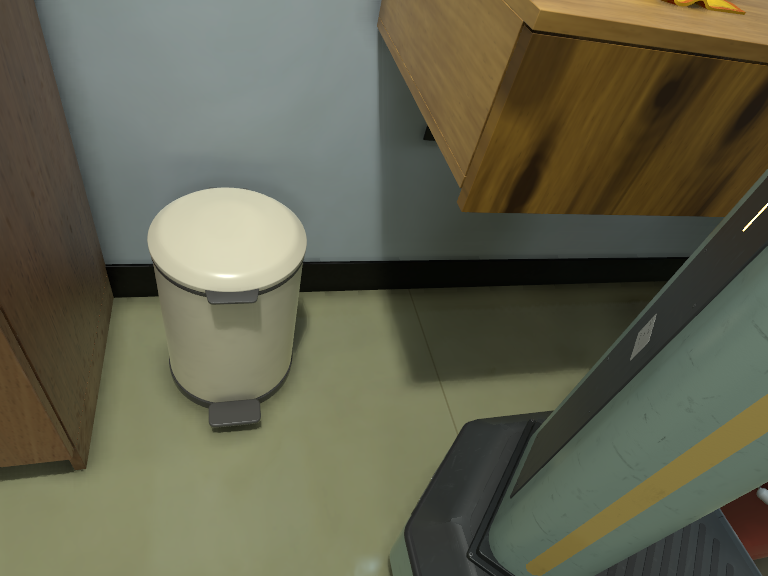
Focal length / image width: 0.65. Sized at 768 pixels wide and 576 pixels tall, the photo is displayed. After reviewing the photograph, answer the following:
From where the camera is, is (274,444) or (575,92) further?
(274,444)

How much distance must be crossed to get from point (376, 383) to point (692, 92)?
807 mm

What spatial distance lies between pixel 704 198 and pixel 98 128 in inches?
36.16

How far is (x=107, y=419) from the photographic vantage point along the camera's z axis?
0.947 meters

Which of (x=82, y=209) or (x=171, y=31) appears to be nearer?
(x=171, y=31)

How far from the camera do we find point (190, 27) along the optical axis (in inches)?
30.29

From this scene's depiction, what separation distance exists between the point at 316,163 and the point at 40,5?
0.476m

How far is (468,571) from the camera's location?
2.155ft

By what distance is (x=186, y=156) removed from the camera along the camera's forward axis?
36.46 inches

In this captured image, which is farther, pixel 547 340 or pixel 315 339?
pixel 547 340

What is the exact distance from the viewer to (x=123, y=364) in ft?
3.377

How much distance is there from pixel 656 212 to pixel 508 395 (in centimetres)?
64.5

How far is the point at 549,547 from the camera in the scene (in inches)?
22.29

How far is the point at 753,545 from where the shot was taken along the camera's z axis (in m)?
0.939

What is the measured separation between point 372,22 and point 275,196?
1.254ft

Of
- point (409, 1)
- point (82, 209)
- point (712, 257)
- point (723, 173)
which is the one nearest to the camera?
point (712, 257)

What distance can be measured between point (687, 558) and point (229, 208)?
86.5 centimetres

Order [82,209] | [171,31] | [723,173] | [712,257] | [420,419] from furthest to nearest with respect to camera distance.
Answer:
1. [420,419]
2. [82,209]
3. [171,31]
4. [723,173]
5. [712,257]

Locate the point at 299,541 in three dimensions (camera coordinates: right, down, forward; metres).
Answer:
(-0.145, 0.436, 0.872)

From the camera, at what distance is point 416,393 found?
3.689ft

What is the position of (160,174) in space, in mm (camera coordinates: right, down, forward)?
(-415, -211, 941)

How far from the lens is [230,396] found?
97.1 cm

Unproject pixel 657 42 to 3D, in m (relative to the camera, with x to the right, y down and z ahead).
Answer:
(0.243, -0.218, 0.450)
